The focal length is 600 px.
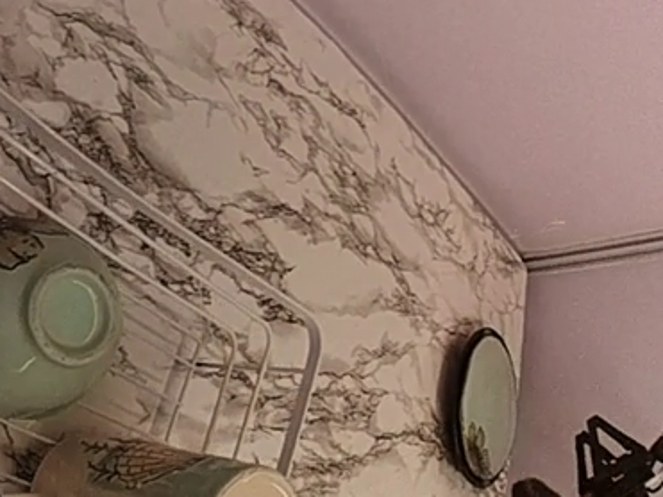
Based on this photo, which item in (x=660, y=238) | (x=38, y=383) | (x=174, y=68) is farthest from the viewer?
(x=660, y=238)

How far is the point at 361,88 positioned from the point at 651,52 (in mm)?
353

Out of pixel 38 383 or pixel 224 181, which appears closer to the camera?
pixel 38 383

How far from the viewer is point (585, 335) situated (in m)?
0.982

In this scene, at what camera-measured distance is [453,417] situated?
724mm

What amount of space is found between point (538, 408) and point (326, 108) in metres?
0.651

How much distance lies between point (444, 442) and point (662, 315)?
0.458m

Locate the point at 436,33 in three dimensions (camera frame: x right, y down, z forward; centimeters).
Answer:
(12.5, -24.3, 65.6)

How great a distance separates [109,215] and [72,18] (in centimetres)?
15.2

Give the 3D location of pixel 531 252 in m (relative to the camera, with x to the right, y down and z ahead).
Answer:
(0.370, 0.011, 1.076)

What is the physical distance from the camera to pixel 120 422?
0.387 meters

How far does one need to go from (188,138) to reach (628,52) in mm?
510

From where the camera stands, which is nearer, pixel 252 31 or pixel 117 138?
pixel 117 138

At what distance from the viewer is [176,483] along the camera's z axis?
0.854ft

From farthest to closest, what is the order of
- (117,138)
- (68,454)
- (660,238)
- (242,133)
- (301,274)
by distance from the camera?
(660,238)
(301,274)
(242,133)
(117,138)
(68,454)

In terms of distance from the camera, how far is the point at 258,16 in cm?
56.5

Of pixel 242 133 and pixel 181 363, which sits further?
pixel 242 133

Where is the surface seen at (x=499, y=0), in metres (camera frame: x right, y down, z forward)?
(0.187, -0.261, 0.598)

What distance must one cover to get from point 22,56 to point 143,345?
22.2 centimetres

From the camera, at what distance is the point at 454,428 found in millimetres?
718

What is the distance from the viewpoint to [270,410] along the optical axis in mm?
507

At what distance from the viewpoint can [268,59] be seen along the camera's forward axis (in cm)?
56.8

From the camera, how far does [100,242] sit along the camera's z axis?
1.297 feet
